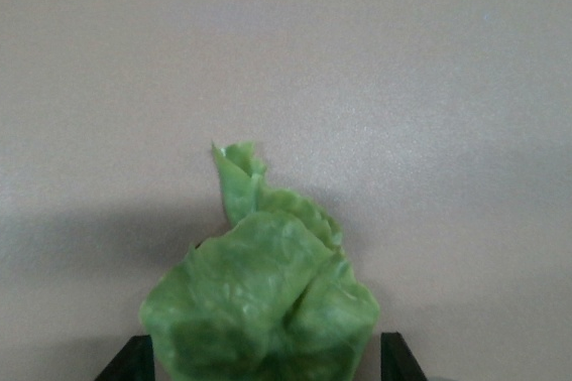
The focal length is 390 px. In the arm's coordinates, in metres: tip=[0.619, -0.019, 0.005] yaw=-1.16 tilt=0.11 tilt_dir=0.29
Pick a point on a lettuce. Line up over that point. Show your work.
Lettuce: pixel (258, 323)
Where the gripper would land: (268, 340)
Offset right in the image ≈ -0.002 m
Offset up in the image ≈ 0.013 m
Image right, in the arm's axes = (cos(yaw), sin(yaw)) = (cos(-1.16), sin(-1.16)) = (0.399, -0.917)
Image up, in the arm's axes = (-sin(yaw), cos(yaw)) = (0.917, 0.399)
Move = offset right × image right + offset up × image up = -0.002 × (0.399, -0.917) + 0.013 × (0.917, 0.399) = (0.011, 0.007) m
Goal = tip + move = (0.619, -0.019) + (0.011, 0.007) = (0.630, -0.012) m
Length of the move = √(0.011² + 0.007²) = 0.013 m
Lined up already (within 0.02 m)? 0.013 < 0.02, so yes
